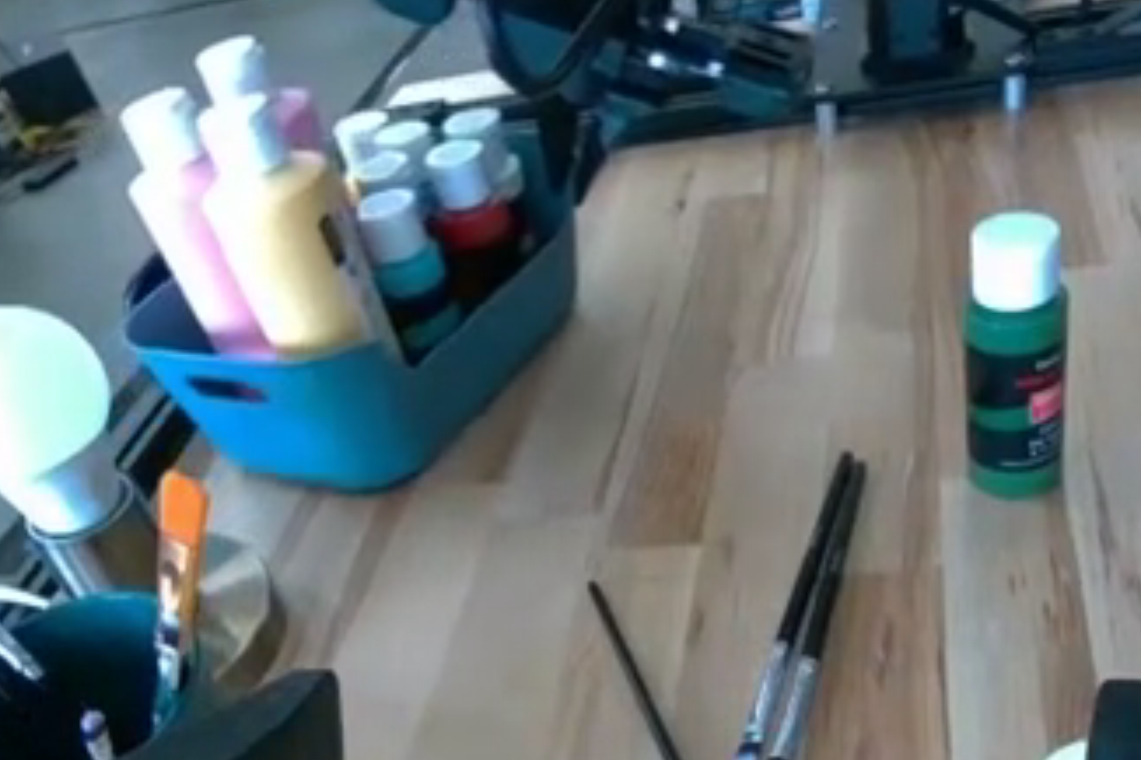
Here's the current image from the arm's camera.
Wider than 0.79in? I mean the green bottle. Yes or no? yes
Find the depth of the green bottle. Use inches. 14.5in
Please estimate the real-world length of the green bottle, taking its longest visible dimension. Use inches. 4.0in
